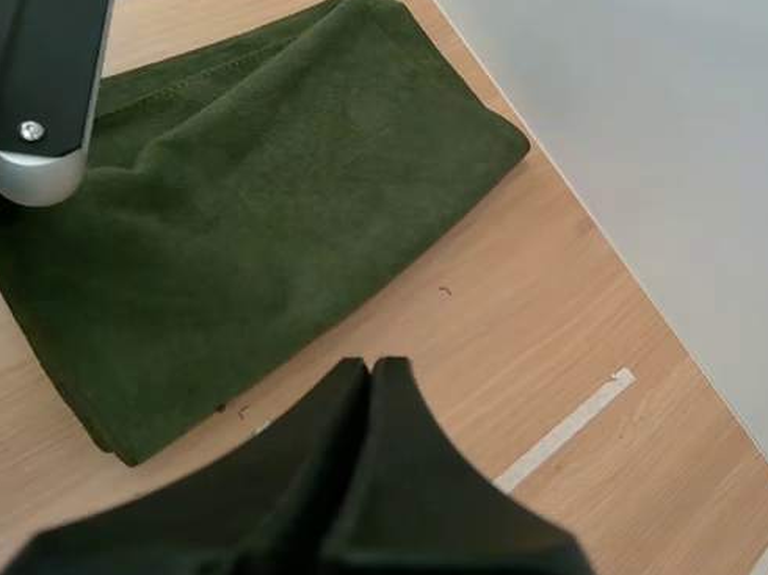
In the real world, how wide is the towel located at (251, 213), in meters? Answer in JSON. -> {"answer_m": 0.227}
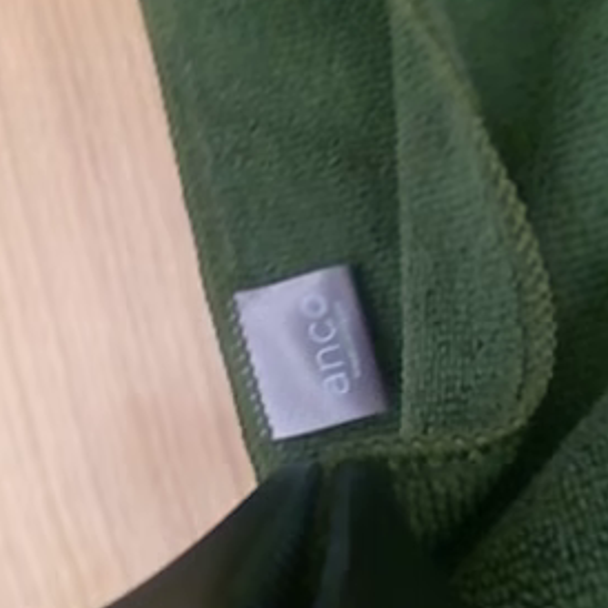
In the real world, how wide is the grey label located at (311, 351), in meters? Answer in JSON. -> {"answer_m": 0.025}
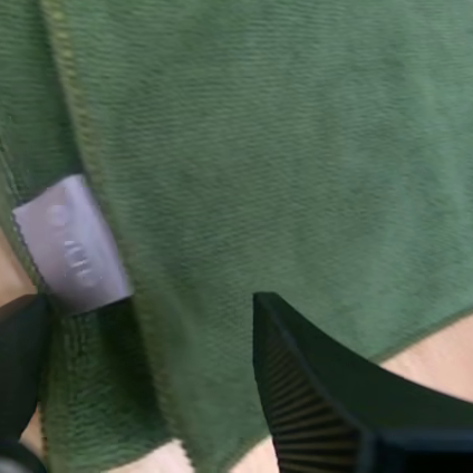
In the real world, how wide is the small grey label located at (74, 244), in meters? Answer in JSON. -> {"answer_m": 0.022}
